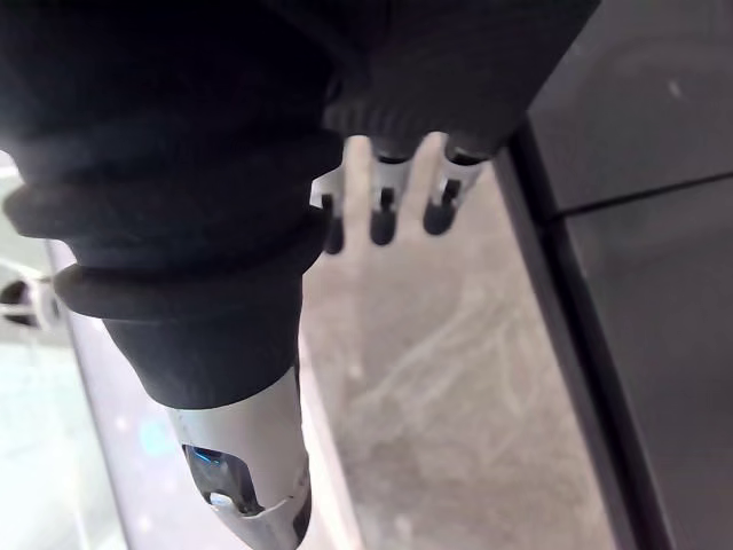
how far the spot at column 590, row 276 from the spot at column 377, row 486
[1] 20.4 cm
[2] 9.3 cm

[1]

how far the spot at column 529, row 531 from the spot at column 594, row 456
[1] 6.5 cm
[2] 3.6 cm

[1]

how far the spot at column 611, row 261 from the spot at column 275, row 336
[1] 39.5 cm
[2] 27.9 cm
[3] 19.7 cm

[2]

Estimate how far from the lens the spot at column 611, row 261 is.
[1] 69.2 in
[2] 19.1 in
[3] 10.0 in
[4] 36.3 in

[3]

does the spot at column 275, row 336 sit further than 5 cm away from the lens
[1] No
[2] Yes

[2]

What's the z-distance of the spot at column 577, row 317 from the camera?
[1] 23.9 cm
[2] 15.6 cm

[1]

